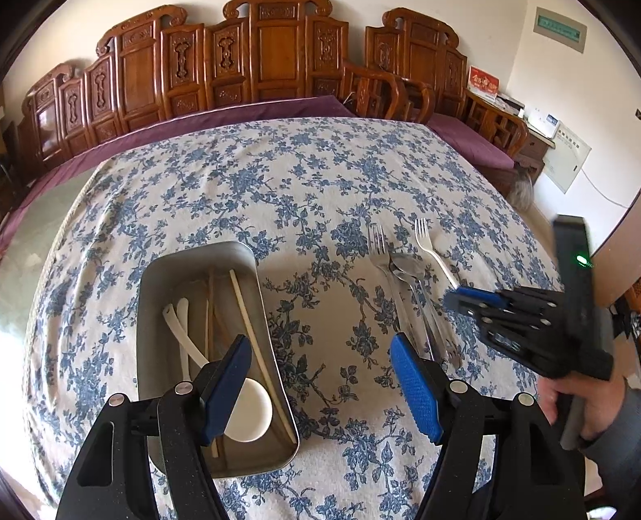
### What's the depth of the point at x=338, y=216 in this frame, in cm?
35.5 centimeters.

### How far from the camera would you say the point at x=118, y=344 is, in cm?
20.7 centimeters.

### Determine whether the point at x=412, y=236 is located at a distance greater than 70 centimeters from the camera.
No.

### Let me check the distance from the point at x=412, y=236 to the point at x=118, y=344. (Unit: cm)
41.1 centimeters.

